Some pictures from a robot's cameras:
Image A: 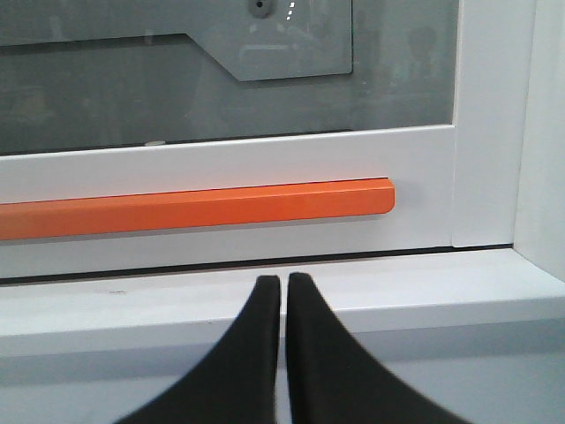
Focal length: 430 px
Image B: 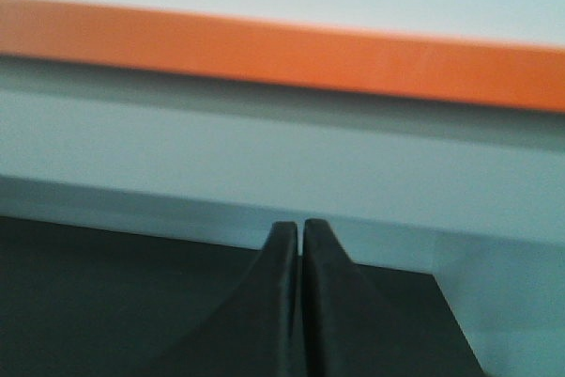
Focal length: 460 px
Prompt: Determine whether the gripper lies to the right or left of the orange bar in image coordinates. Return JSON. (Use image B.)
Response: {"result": "left"}

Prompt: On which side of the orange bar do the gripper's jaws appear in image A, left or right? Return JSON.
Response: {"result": "right"}

